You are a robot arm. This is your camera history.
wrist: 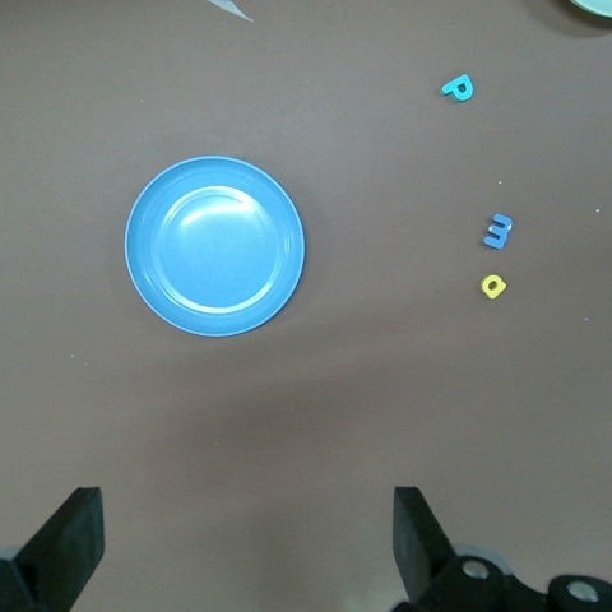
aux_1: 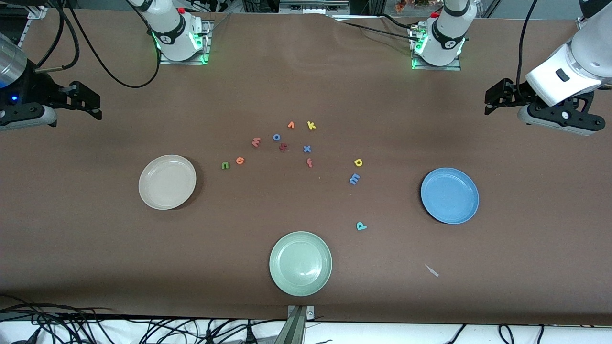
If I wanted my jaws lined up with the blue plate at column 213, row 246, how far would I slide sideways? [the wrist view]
Left 67 millimetres
